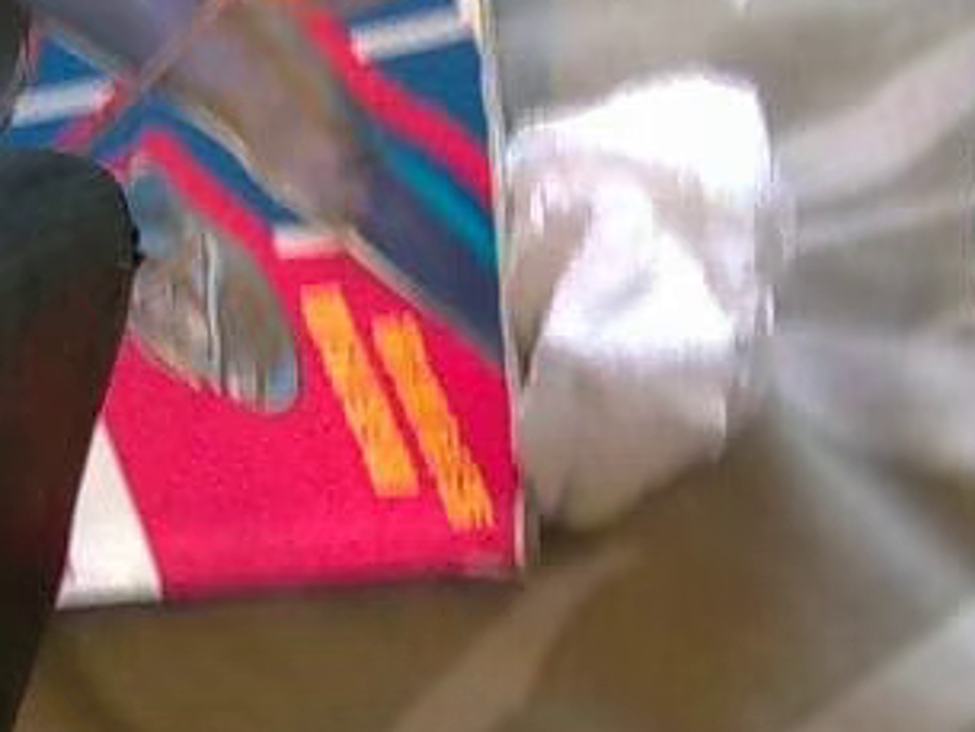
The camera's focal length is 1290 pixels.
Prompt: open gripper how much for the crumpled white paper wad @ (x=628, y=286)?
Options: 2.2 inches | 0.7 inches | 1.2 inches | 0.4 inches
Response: 1.2 inches

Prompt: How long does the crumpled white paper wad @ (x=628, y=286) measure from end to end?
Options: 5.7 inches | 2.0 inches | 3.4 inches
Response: 2.0 inches

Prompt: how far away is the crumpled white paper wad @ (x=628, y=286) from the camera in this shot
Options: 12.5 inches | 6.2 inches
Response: 6.2 inches

